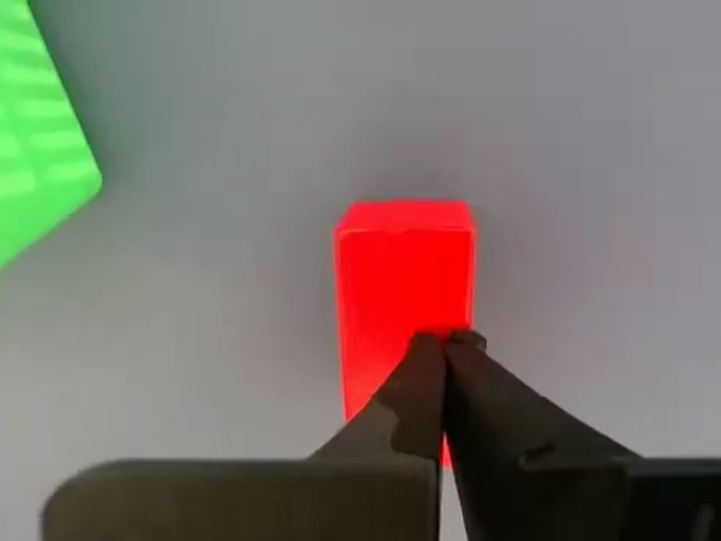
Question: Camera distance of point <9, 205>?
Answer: Around 9.8 cm.

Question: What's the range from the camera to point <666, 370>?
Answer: Around 14.0 cm.

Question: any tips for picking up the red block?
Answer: line the jaws up with its two long sides and squeeze gently so it doesn't slip.

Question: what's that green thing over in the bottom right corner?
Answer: the green thing is actually in the upper left, and it's a bright green object with a ridged-looking side.

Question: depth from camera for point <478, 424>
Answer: Around 6.9 cm.

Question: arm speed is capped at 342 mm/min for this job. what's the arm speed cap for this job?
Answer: 342 mm/min

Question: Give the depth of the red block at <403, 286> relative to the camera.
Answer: Around 10.4 cm.

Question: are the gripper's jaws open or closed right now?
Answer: the gripper looks closed, with its tips together.

